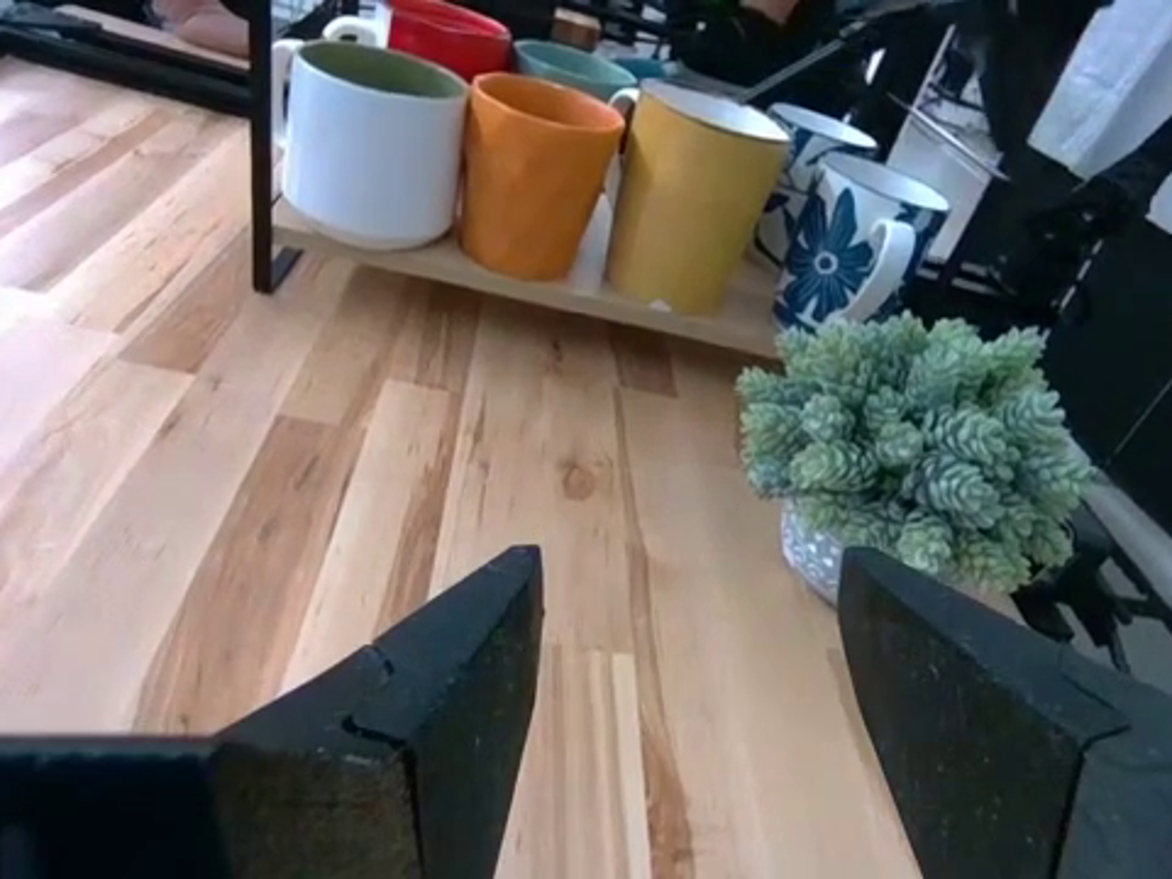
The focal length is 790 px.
> Along the viewing direction, how far away is the orange mug near (x=540, y=133) (centimetres)? Reply in plain English.
The camera's distance to the orange mug near (x=540, y=133) comes out to 42.1 cm.
> How wide does the hand have to open to take the orange mug near (x=540, y=133) (centimetres)? Reply in plain English.
The orange mug near (x=540, y=133) is roughly 7.7 cm across.
> Check the length of the orange mug near (x=540, y=133). Report lengths in centimetres. Reply in plain English.
The longest visible dimension of the orange mug near (x=540, y=133) is 12.4 cm.
> What's the distance from my viewpoint to the wooden board near (x=741, y=330) (centimetres)? Reply in plain English.
The image puts the wooden board near (x=741, y=330) at a depth of 51.6 cm.
